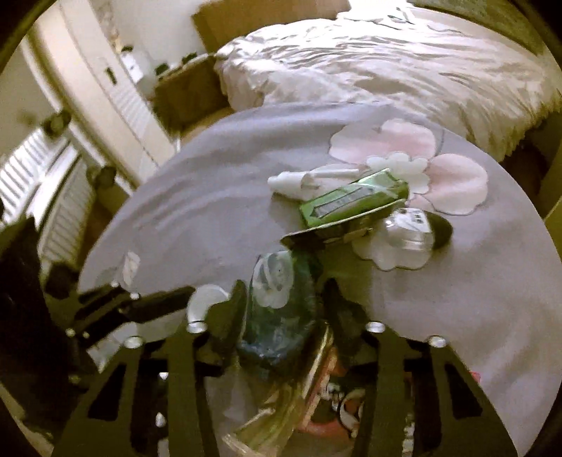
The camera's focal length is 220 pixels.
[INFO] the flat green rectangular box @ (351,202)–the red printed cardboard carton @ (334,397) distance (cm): 12
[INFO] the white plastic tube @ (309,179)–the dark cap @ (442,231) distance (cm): 11
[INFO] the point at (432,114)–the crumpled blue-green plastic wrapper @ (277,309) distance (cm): 43
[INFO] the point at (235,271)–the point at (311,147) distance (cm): 14
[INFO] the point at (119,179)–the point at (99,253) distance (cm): 53
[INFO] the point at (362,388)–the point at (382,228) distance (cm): 10
